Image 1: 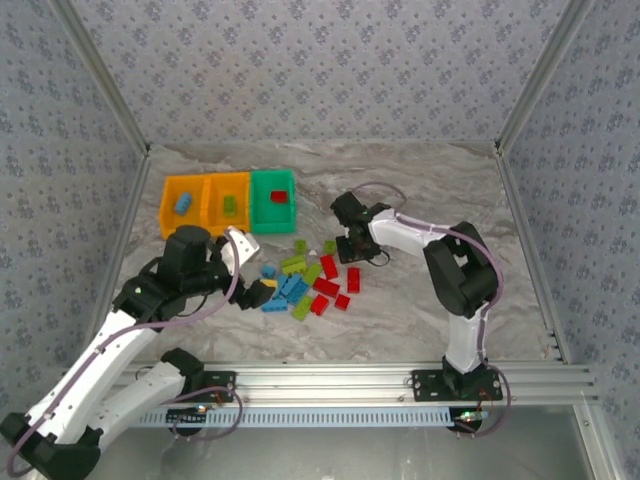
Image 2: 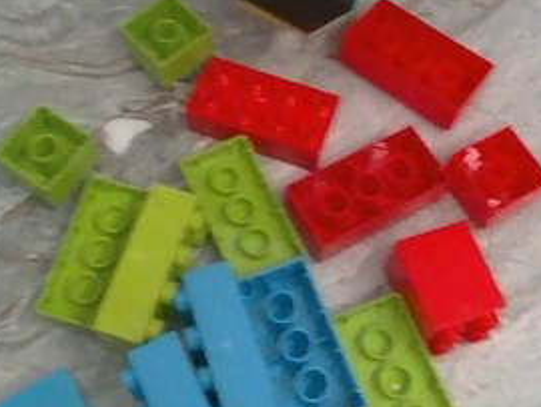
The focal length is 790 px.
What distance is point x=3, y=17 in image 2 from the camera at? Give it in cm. 39.3 cm
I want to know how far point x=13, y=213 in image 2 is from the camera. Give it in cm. 34.8 cm
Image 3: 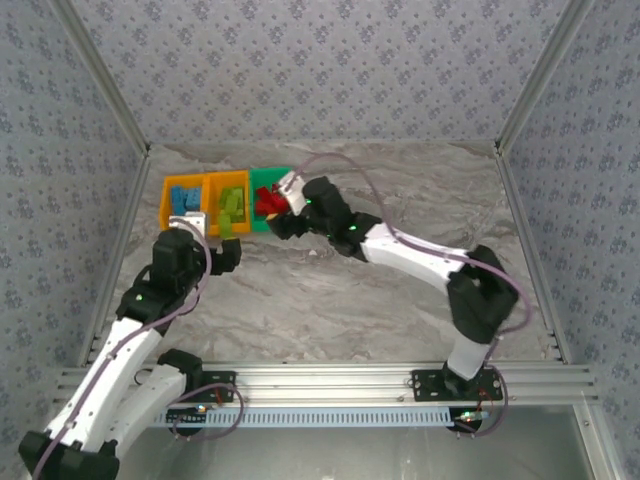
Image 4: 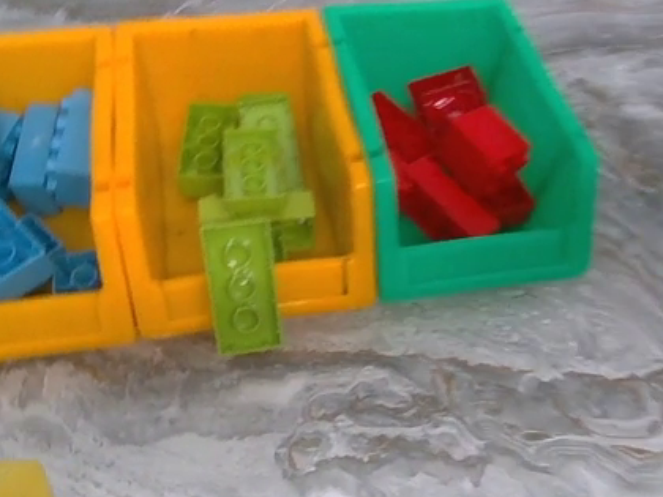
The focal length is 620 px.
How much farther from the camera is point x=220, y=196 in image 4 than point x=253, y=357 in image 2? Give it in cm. 5.4 cm
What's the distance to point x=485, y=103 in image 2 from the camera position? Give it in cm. 37.5 cm
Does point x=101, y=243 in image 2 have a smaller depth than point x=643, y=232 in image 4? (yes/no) yes
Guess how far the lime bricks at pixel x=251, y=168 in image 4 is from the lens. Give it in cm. 35.1 cm
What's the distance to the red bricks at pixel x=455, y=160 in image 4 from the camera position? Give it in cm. 36.3 cm
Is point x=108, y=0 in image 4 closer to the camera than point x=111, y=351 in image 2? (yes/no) no
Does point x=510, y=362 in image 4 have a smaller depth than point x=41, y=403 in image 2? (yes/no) no
